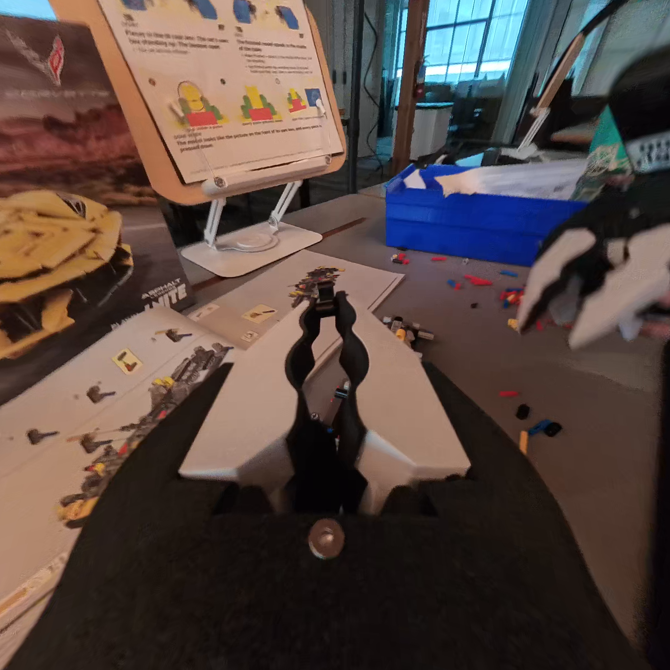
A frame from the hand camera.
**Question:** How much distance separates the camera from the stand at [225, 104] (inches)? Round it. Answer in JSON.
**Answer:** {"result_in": 14}

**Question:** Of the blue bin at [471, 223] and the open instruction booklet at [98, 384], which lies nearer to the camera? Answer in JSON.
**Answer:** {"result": "open instruction booklet"}

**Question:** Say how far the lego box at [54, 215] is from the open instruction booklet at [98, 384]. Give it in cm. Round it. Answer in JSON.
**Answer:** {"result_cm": 15}

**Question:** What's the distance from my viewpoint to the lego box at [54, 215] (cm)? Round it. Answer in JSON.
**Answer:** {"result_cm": 25}

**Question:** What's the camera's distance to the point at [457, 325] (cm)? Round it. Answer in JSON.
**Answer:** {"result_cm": 35}

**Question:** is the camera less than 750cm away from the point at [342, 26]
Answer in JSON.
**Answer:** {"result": true}

